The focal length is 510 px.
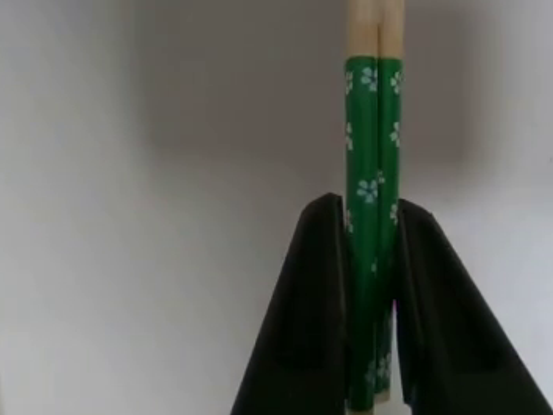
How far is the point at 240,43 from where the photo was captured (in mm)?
159

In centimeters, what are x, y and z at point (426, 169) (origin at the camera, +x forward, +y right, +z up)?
(16.5, 5.0, 1.2)

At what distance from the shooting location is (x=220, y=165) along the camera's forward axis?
17.2cm

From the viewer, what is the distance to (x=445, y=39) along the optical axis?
0.152 meters

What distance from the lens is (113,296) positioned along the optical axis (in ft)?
0.608

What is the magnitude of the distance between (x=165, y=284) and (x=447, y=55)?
0.121 meters

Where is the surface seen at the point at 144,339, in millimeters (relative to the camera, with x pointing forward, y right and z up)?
(190, -47, -48)

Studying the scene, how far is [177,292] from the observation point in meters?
0.186

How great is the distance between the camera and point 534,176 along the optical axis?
16.2cm

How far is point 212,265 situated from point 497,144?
104 mm

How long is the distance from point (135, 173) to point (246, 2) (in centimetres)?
6.5

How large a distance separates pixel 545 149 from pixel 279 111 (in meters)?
0.087

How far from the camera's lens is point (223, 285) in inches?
7.24

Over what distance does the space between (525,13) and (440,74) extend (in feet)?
0.098

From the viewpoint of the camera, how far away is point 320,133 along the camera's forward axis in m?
0.164

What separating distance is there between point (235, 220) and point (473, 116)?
8.5cm

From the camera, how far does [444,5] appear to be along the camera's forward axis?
14.9 centimetres

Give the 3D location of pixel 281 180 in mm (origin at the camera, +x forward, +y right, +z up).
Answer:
(171, 2, 9)
